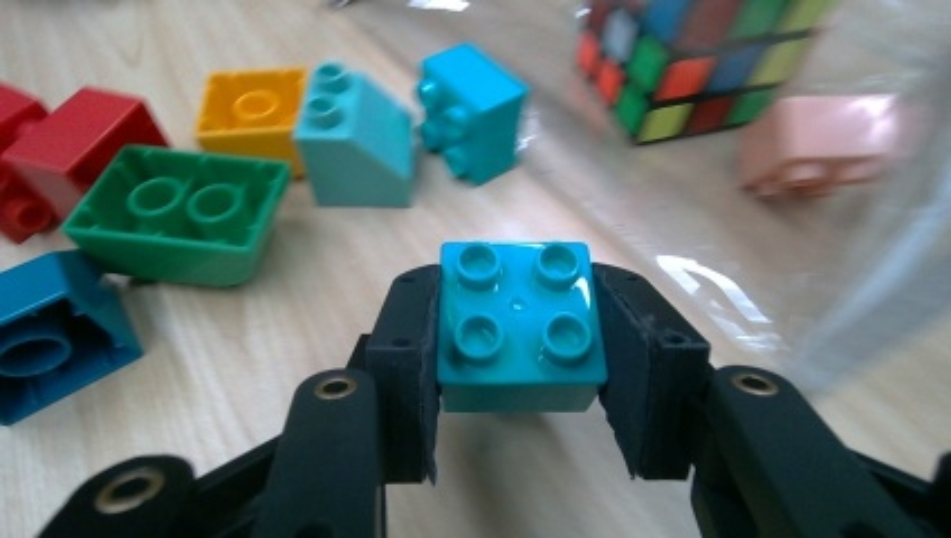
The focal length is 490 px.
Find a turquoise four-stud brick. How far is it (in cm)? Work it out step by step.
Pixel: (516, 326)
Endpoints: (522, 243), (522, 411)
Size in the image = 411 - 243 = 168 px
Real size ≈ 3.3 cm
Depth = focal length · real size / size in the image = 490 · 3.3 / 168 = 9.6 cm
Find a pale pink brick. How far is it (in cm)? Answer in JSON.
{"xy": [822, 140], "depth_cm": 14.3}
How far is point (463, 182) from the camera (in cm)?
16.7
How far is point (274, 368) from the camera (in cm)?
12.7
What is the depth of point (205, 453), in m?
0.114
